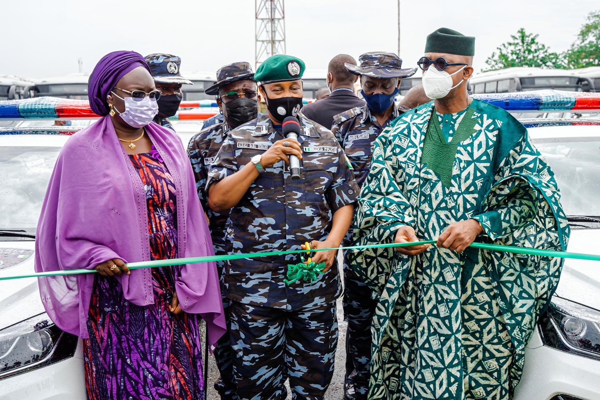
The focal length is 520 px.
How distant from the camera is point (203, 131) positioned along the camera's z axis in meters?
3.38

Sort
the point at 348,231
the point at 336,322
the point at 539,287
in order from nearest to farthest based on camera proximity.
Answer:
the point at 539,287, the point at 336,322, the point at 348,231

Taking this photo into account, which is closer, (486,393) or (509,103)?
(486,393)

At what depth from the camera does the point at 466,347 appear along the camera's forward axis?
94.9 inches

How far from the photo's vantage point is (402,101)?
4000 millimetres

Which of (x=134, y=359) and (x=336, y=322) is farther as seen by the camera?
(x=336, y=322)

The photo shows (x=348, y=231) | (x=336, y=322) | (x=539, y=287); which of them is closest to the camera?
(x=539, y=287)

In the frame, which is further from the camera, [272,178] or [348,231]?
[348,231]

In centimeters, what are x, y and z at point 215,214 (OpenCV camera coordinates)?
(-53, 9, 323)

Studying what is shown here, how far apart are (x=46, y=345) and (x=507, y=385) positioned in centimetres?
207

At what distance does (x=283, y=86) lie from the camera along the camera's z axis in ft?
8.63

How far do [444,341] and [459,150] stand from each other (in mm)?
883

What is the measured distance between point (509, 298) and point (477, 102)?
3.12 feet

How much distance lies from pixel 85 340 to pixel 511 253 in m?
1.97

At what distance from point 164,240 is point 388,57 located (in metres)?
2.06

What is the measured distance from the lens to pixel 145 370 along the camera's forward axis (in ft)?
7.67

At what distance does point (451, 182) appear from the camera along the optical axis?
7.92 feet

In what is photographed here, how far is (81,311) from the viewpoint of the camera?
2252 millimetres

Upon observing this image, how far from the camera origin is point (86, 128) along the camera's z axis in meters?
2.42

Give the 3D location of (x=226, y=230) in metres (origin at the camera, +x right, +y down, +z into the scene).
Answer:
(-0.41, 0.17, 2.86)

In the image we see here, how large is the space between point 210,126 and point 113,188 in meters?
1.43

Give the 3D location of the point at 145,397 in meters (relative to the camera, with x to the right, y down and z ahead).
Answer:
(-0.70, 0.90, 2.35)

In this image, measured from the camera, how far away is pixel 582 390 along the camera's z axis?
212cm
